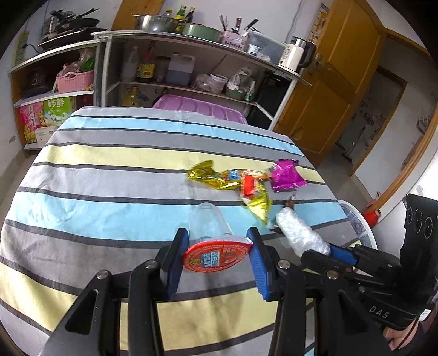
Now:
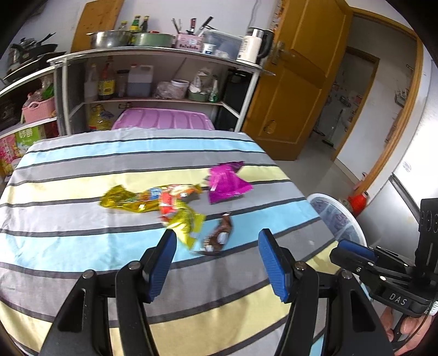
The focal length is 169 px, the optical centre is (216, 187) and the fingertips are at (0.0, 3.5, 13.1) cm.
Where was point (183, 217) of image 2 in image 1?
[264, 198]
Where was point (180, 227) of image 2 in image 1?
[260, 205]
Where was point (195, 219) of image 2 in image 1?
[269, 201]
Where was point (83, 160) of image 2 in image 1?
[147, 132]
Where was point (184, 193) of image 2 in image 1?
[261, 178]
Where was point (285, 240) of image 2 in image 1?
[325, 230]
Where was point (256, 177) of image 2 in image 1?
[303, 176]
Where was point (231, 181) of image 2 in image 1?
[291, 176]
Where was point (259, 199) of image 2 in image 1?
[307, 194]
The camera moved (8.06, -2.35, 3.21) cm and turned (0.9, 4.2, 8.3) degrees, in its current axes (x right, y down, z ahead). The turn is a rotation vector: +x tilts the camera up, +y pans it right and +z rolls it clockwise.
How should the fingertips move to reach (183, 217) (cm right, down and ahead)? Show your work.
In image 1: (264, 198)
Lens distortion: small
With the camera's turn undone = (264, 198) rotated by (-0.9, -4.2, -8.3) degrees = (252, 194)
Disparity in x = 252 - 183 = 69 px
Pixels from centre = 252 - 216 = 36 px
Depth = (focal length · move right - pixels from centre · move ahead) / disparity = (169 · 8.06 - 36 · 3.21) / 69 = (1362.14 - 115.56) / 69 = 1246.58 / 69 = 18.1 cm
Right of the camera = (x - centre x) · depth / focal length = (183 - 216) · 18.1 / 169 = -3.5 cm
Down from the camera = (y - centre y) · depth / focal length = (217 - 187) · 18.1 / 169 = 3.2 cm
From the fingertips = (right, down, depth) - fingertips = (-3.5, 3.2, 18.1) - (0.0, 3.5, 13.1) = (-3.5, -0.3, 5.0) cm
Is that point where the fingertips would close? no
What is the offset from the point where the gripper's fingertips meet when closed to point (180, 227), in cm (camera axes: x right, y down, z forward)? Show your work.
In image 1: (260, 205)
Lens distortion: small
With the camera's turn undone = (260, 205) rotated by (-0.9, -4.2, -8.3) degrees = (249, 202)
Disparity in x = 249 - 180 = 69 px
Pixels from centre = 249 - 216 = 33 px
Depth = (focal length · move right - pixels from centre · move ahead) / disparity = (169 · 8.06 - 33 · 3.21) / 69 = (1362.14 - 105.93) / 69 = 1256.21 / 69 = 18.2 cm
Right of the camera ≈ -4.0 cm
Down from the camera ≈ 4.4 cm
From the fingertips = (right, down, depth) - fingertips = (-4.0, 4.4, 18.2) - (0.0, 3.5, 13.1) = (-4.0, 0.9, 5.1) cm
Is that point where the fingertips would close? no
